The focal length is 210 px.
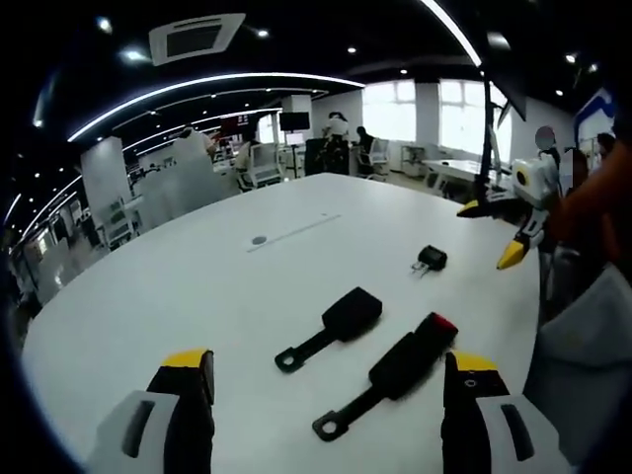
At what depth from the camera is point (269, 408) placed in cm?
17.7

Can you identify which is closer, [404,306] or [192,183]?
[404,306]

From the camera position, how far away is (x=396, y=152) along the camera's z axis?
14.068ft

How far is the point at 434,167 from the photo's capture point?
6.051ft

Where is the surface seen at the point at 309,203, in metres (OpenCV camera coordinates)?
(-0.050, -0.163, 0.698)

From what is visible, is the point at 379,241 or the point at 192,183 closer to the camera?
the point at 379,241

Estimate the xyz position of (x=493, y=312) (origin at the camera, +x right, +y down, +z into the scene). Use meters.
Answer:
(0.278, 0.100, 0.250)

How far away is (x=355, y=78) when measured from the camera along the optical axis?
162.18 inches

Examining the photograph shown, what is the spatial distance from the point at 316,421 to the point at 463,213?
35.5 centimetres

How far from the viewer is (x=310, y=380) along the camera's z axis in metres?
0.208

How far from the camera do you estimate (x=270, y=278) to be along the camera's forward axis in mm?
369

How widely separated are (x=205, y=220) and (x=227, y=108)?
22.790 feet

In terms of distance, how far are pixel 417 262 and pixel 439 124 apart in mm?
4813

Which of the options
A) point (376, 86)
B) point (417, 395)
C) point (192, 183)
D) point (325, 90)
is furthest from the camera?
point (325, 90)

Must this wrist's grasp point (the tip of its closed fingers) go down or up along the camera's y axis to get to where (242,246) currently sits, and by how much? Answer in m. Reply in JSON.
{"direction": "up", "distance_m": 0.071}

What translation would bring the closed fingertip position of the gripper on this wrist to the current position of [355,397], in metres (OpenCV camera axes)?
(0.031, 0.100, 0.071)

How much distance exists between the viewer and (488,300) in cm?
27.3

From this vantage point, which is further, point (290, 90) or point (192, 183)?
point (290, 90)

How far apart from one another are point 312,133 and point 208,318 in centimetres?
680.5

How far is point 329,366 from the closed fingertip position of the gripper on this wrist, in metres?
0.133

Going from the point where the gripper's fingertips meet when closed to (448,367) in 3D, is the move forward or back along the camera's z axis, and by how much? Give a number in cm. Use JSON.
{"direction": "back", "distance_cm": 3.2}

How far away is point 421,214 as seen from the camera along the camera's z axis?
591mm

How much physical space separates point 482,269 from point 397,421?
346 millimetres

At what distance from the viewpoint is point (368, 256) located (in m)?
0.412

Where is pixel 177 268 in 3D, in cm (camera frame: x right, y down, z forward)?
(-34.8, 3.9, 40.5)

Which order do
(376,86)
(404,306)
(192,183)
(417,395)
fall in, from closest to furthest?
1. (417,395)
2. (404,306)
3. (192,183)
4. (376,86)

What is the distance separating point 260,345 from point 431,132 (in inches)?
200.91
